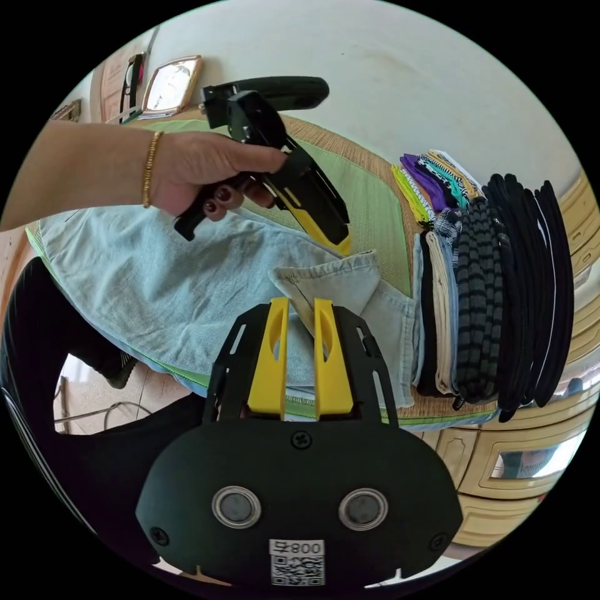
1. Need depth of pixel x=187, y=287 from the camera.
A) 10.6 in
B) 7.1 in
A) 10.6 in
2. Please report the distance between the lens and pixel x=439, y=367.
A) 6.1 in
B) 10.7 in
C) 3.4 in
B) 10.7 in
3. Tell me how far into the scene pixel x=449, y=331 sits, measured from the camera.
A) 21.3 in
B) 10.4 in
B) 10.4 in
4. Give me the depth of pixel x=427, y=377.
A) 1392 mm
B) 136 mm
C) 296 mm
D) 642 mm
C) 296 mm
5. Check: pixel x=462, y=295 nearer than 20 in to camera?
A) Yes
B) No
A) Yes
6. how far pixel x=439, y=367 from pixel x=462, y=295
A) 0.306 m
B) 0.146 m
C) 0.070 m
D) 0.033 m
B) 0.146 m
